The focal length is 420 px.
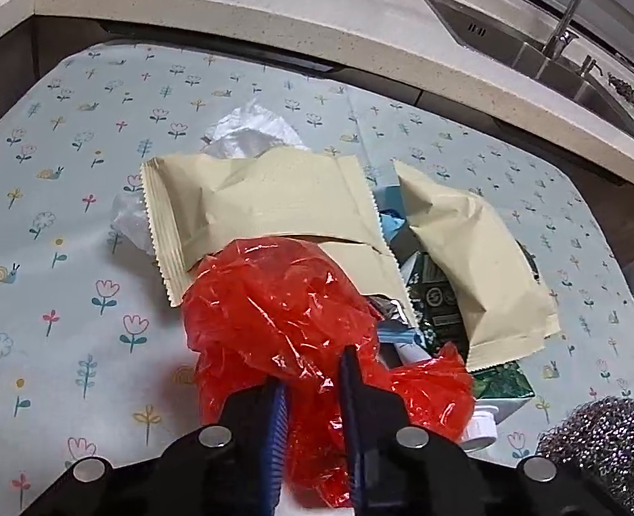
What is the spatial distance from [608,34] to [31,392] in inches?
56.67

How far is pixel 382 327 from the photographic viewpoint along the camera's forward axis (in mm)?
206

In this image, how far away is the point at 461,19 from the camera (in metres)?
0.807

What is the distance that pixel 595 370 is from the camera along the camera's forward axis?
0.285 m

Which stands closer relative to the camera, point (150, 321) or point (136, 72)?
point (150, 321)

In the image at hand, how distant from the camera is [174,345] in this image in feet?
0.704

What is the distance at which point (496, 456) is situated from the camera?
0.717ft

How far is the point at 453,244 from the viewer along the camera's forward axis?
233mm

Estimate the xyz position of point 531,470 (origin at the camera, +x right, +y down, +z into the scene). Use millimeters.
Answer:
(42, 42, 66)

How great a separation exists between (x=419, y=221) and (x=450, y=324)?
67mm

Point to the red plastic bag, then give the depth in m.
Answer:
(279, 310), 0.121 m

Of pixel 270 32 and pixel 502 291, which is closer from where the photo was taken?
pixel 502 291

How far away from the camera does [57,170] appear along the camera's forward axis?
0.882ft

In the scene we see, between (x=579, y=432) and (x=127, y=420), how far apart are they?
0.668ft

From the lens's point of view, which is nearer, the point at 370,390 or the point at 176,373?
the point at 370,390

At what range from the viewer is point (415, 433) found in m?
0.080

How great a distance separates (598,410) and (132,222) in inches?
9.37

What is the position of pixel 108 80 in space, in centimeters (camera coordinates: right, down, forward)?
(-21.1, -17.8, 35.8)
